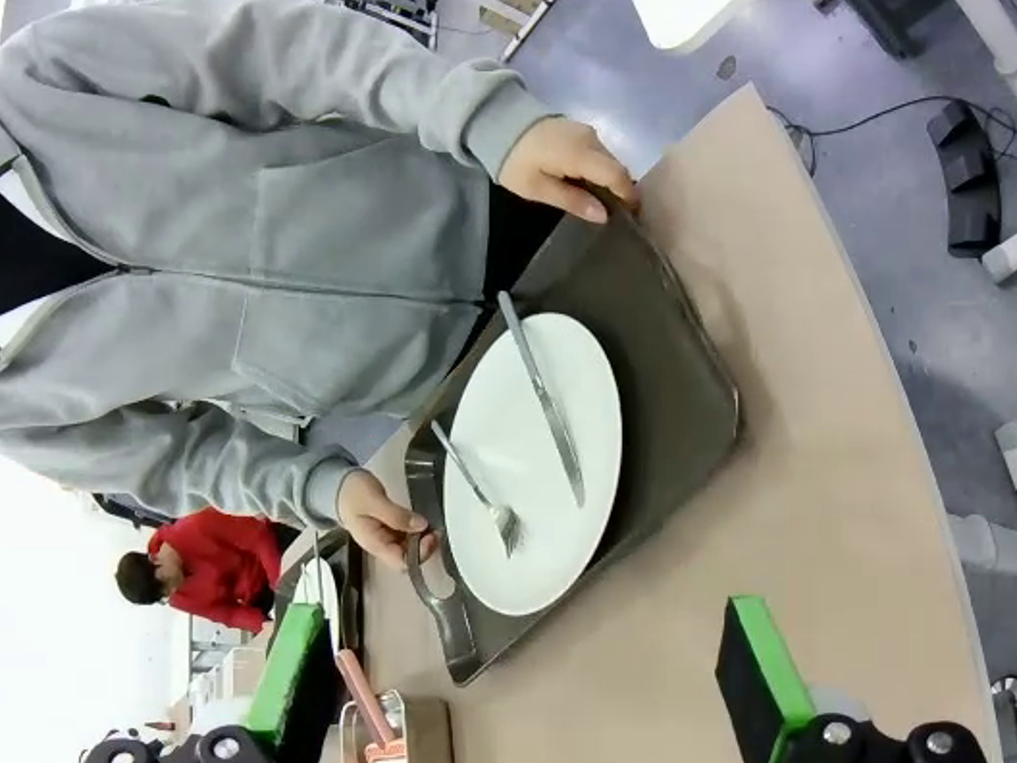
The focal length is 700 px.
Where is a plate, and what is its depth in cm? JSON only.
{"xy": [503, 440], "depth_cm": 65.6}
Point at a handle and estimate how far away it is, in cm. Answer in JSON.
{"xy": [370, 710], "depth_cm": 66.8}
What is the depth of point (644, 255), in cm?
54.1
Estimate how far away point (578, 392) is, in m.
0.566
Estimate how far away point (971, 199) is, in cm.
113.2
